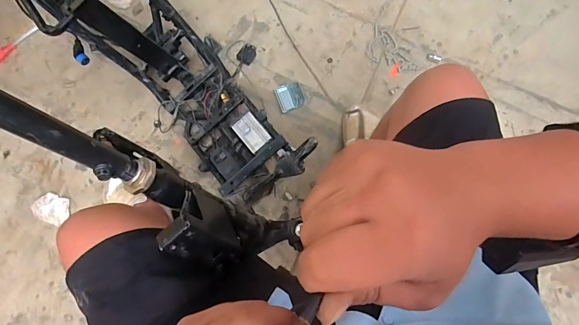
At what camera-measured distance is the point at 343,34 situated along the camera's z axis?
1.136 m

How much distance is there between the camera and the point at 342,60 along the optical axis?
3.640 ft

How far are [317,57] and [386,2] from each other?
0.316 m

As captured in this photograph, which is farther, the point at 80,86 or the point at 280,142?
the point at 80,86

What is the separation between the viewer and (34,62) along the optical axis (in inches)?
45.40

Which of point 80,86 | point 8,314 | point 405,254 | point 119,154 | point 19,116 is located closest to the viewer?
point 405,254

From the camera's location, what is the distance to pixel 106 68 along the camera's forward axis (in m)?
1.132

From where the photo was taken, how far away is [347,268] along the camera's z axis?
15.0 cm

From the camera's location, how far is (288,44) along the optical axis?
1128 mm

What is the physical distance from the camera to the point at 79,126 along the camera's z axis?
41.55 inches

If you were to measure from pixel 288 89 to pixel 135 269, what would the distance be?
0.775m

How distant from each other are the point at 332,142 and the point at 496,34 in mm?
661

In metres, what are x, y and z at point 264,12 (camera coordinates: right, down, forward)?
(-0.086, -0.515, 1.176)

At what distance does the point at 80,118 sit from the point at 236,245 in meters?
0.889

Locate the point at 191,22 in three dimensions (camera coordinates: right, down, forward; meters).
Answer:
(-0.337, -0.482, 1.187)

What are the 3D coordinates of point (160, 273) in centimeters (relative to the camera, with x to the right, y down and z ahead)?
(-15.4, 13.3, 41.2)

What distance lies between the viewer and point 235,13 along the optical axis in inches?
46.86

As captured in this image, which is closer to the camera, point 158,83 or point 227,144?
point 227,144

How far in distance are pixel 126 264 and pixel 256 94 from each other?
74.3cm

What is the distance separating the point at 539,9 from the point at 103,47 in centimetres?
136.8

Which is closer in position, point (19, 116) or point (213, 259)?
point (19, 116)

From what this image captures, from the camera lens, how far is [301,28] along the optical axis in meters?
1.147

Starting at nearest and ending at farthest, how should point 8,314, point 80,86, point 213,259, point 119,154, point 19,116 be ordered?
point 19,116 → point 119,154 → point 213,259 → point 8,314 → point 80,86
